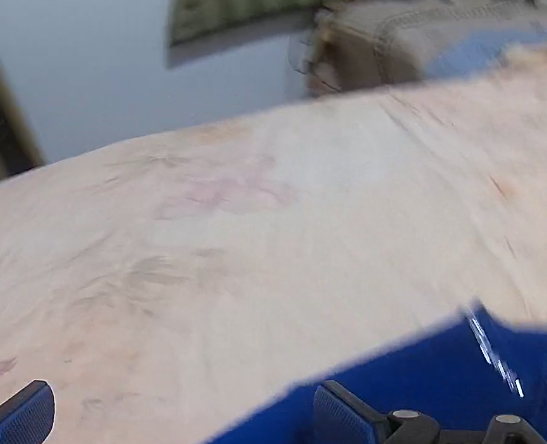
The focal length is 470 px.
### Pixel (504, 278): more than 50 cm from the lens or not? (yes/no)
no

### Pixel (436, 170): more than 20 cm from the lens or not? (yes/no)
yes

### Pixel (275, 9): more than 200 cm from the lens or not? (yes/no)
no

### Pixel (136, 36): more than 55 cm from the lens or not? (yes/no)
yes

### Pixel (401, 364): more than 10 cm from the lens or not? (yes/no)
yes

